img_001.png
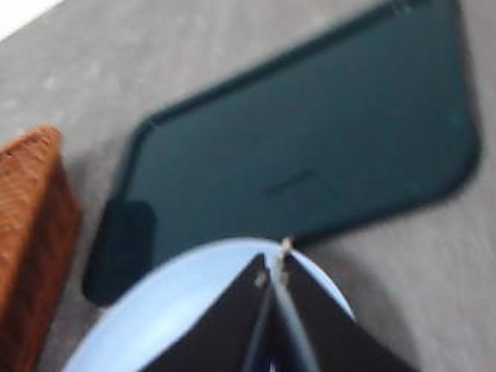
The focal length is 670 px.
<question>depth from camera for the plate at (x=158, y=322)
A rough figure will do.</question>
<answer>14 inches</answer>
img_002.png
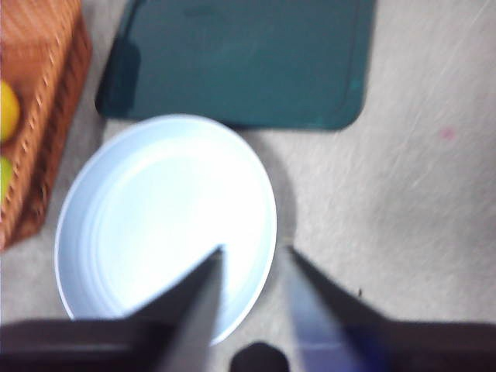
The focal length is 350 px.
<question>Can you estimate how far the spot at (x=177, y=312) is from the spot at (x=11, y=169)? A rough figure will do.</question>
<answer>12 inches</answer>
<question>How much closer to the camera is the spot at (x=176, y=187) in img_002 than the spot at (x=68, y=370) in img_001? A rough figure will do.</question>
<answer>2 inches</answer>
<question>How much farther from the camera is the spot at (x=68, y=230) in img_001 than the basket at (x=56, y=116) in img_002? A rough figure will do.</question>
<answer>6 inches</answer>
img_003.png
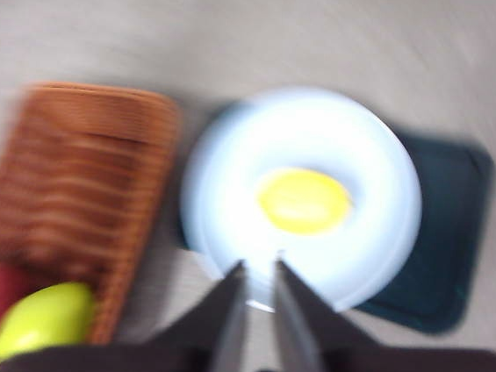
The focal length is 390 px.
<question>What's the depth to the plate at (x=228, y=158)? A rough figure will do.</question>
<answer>15 inches</answer>
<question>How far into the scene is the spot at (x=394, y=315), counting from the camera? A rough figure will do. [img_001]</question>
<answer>12 inches</answer>
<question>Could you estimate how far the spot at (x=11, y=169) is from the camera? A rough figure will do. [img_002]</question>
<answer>13 inches</answer>
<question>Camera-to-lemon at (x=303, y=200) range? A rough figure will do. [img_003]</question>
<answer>12 inches</answer>
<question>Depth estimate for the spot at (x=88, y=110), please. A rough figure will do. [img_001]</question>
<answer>24 inches</answer>
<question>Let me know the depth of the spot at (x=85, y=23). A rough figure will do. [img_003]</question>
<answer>21 inches</answer>
